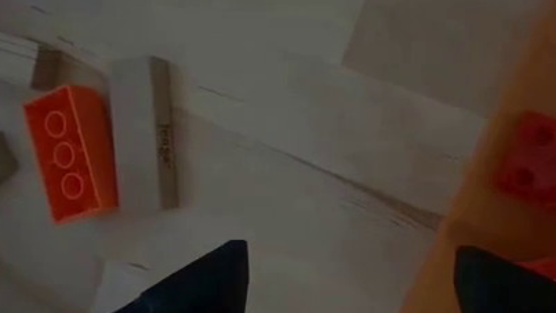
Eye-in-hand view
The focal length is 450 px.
**Could you tell me how long the wooden block at (140,75) is in the real world?
1. 15 mm
2. 44 mm
3. 75 mm
4. 26 mm**
3.

**What's the grasp width for the wooden block at (140,75)?
1. 155 mm
2. 28 mm
3. 88 mm
4. 50 mm**
2.

